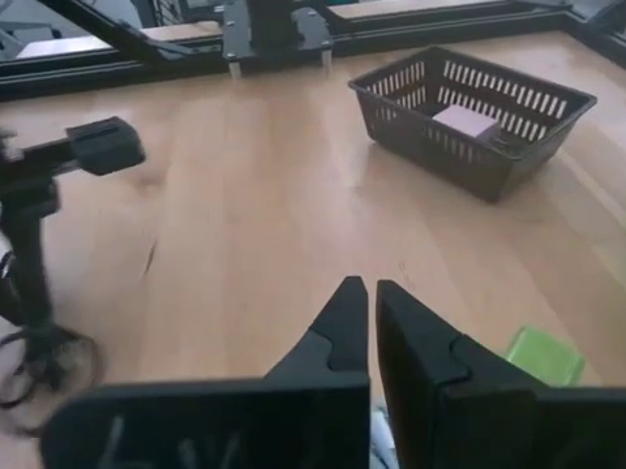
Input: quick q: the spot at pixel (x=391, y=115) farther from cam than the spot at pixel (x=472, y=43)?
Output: No
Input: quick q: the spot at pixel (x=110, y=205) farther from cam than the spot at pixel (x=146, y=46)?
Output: No
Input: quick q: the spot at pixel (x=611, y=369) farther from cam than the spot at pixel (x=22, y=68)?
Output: No
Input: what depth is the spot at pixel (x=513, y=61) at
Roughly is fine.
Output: Depth: 19 in.
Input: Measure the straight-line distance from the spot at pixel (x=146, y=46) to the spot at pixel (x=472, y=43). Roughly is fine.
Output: approx 15 in
